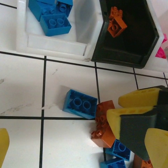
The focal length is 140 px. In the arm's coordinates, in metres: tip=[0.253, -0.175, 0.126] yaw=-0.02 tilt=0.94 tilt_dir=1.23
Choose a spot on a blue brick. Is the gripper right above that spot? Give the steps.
Blue brick: pixel (79, 104)
Where the gripper would land: (42, 139)
Offset right in the picture ~ 0.047 m
Offset up in the picture ~ 0.051 m
Picture right, in the arm's axes = (cos(yaw), sin(yaw)) = (cos(-0.02), sin(-0.02)) = (1.000, -0.020)
Picture up, in the arm's axes = (-sin(yaw), cos(yaw)) = (0.020, 1.000)
Move = offset right * picture right + offset up * picture up = 0.047 * (1.000, -0.020) + 0.051 * (0.020, 1.000) = (0.048, 0.050) m
Goal = tip + move = (0.253, -0.175) + (0.048, 0.050) = (0.301, -0.125) m
Length of the move = sqrt(0.048**2 + 0.050**2) = 0.069 m
Lined up (within 0.02 m)? 0.069 >= 0.02, so no
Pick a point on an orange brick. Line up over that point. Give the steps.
Orange brick: pixel (105, 124)
Where the gripper would land: (42, 139)
Offset right in the picture ~ 0.085 m
Offset up in the picture ~ 0.023 m
Picture right, in the arm's axes = (cos(yaw), sin(yaw)) = (cos(-0.02), sin(-0.02)) = (1.000, -0.020)
Picture up, in the arm's axes = (-sin(yaw), cos(yaw)) = (0.020, 1.000)
Move = offset right * picture right + offset up * picture up = 0.085 * (1.000, -0.020) + 0.023 * (0.020, 1.000) = (0.085, 0.021) m
Goal = tip + move = (0.253, -0.175) + (0.085, 0.021) = (0.338, -0.154) m
Length of the move = sqrt(0.085**2 + 0.021**2) = 0.088 m
Lined up before the move (within 0.02 m)? 0.088 >= 0.02, so no
